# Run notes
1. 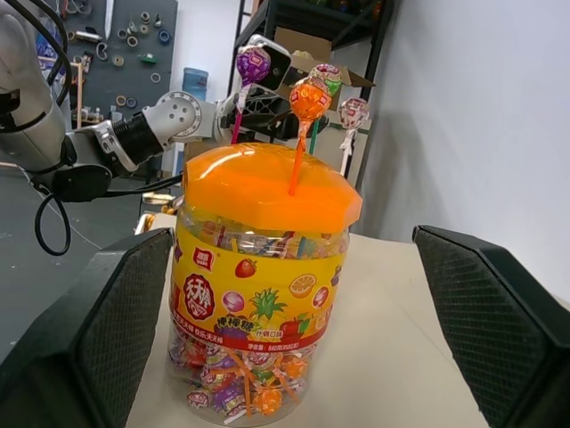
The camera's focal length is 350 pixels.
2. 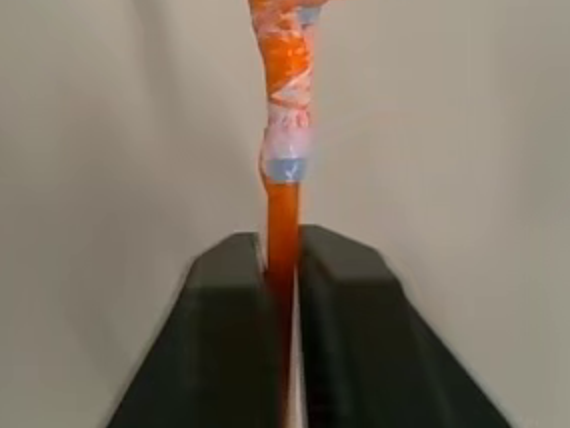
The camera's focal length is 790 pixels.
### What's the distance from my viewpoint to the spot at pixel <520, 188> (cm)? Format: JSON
{"answer_cm": 12.3}

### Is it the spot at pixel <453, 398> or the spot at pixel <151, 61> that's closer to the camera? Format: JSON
{"answer": "spot at pixel <453, 398>"}

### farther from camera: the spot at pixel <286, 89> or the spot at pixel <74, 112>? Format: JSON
{"answer": "spot at pixel <74, 112>"}

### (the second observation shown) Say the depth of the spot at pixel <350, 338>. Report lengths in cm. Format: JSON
{"answer_cm": 7.3}

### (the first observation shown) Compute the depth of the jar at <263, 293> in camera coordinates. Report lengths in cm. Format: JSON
{"answer_cm": 23.3}

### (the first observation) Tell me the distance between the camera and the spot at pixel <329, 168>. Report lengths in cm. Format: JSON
{"answer_cm": 26.1}

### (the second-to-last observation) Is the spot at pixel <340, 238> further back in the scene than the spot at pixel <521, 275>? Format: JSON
{"answer": true}

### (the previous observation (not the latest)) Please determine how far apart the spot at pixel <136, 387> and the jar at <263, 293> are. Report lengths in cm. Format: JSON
{"answer_cm": 15.9}

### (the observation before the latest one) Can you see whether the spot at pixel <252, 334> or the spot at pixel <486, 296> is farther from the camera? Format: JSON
{"answer": "spot at pixel <252, 334>"}

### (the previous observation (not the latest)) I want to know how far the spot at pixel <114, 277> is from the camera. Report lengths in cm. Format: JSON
{"answer_cm": 6.7}

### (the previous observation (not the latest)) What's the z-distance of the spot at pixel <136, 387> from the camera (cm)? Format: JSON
{"answer_cm": 7.6}

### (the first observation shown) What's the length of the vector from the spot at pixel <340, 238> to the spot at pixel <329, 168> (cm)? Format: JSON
{"answer_cm": 5.3}

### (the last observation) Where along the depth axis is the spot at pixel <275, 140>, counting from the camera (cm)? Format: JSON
{"answer_cm": 9.2}

